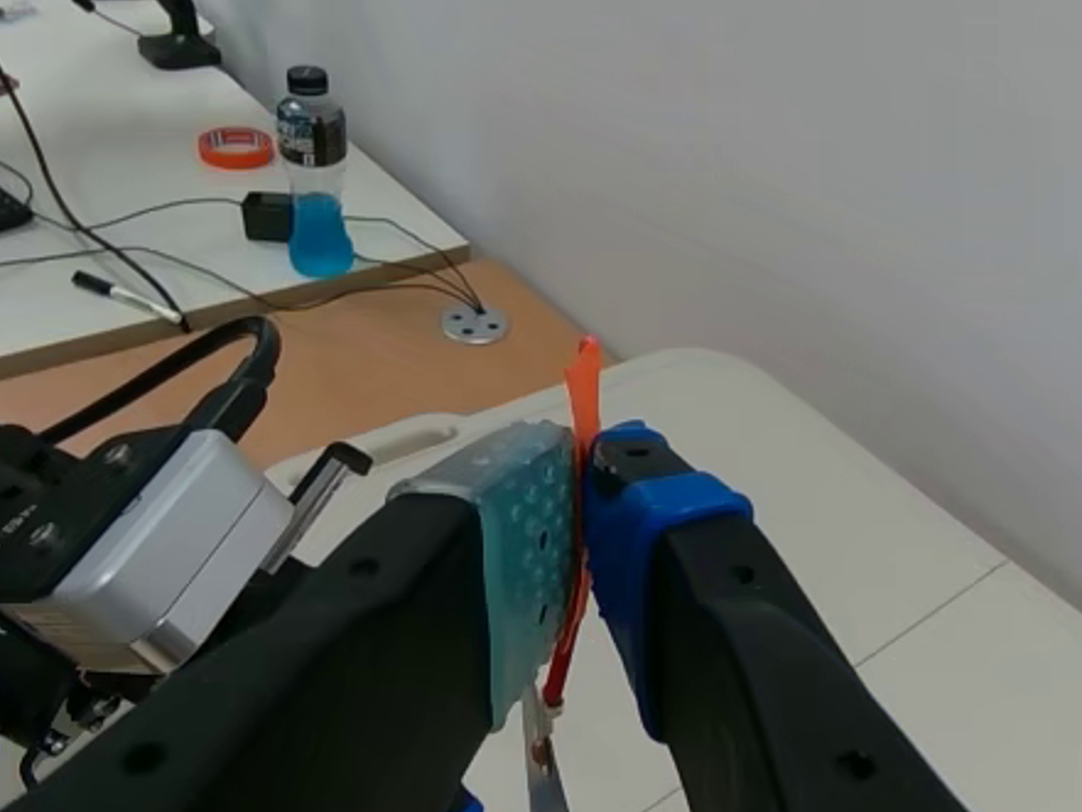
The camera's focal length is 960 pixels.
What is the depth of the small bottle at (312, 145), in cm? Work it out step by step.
Physical span ≈ 22.4 cm
Opposite edges: (309, 66), (319, 275)
Span in the image = √((319 - 309)² + (275 - 66)²) = 209 px
Depth = focal length × physical span / span in the image = 960 × 22.4 / 209 = 102.9 cm
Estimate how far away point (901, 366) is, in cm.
77.4
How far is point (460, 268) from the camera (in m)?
1.147
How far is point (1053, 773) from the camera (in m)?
0.480
